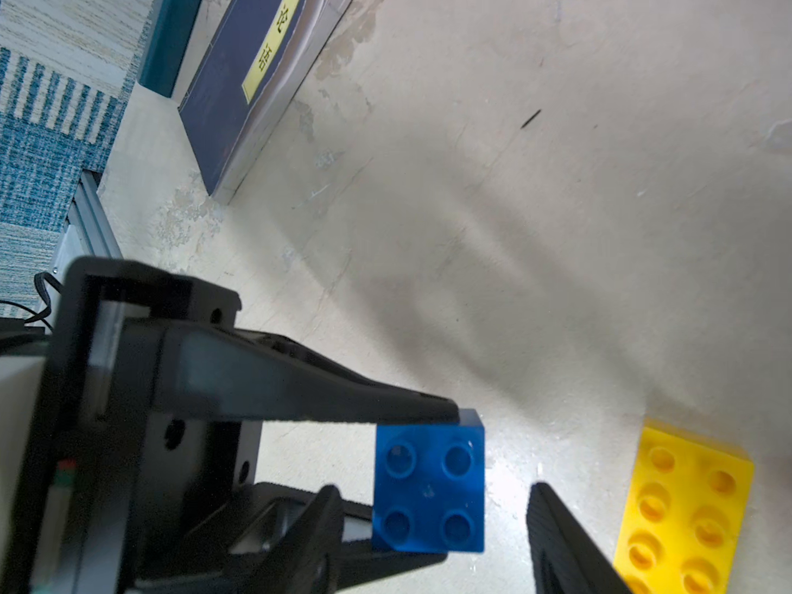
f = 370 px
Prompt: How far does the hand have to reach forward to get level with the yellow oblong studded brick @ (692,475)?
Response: 0.024 m

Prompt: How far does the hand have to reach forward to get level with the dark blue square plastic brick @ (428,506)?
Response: 0.006 m

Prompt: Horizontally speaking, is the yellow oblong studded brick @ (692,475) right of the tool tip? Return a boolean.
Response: true

